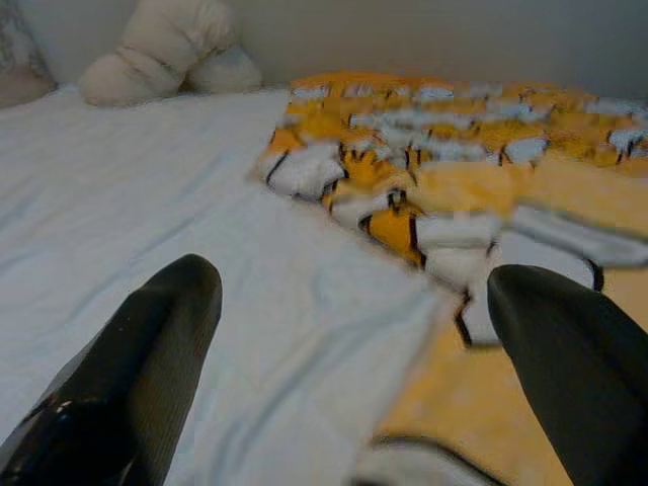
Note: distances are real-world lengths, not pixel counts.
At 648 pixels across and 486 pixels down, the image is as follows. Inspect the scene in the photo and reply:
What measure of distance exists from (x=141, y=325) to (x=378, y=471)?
0.606ft

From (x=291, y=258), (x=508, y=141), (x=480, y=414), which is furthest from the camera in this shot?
(x=508, y=141)

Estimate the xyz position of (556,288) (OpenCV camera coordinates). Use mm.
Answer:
(46, 9, 82)

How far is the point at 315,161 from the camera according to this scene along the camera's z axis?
51.0cm

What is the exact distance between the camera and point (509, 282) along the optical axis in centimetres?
9.4

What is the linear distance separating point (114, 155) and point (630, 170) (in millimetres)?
765

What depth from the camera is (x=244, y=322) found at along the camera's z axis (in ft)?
1.029

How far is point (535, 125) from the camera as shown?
0.754 metres

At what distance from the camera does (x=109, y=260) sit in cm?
40.1

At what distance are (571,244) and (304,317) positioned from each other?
0.204 m

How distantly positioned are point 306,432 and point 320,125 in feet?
2.016

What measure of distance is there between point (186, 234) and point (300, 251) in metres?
0.131

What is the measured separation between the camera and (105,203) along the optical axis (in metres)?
0.524

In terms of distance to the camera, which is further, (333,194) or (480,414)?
(333,194)

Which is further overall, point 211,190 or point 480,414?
point 211,190

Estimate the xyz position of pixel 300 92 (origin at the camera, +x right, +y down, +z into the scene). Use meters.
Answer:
(-0.059, -0.392, 1.089)

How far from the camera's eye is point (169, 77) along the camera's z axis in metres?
1.121

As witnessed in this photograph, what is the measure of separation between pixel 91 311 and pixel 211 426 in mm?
161

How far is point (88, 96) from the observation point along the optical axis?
1.059 meters

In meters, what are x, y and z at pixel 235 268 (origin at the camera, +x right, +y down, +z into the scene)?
(-0.079, 0.025, 0.378)

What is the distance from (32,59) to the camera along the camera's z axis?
1224 millimetres

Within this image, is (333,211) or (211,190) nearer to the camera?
(333,211)

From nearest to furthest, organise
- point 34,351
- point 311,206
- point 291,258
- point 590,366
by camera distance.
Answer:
point 590,366 < point 34,351 < point 291,258 < point 311,206
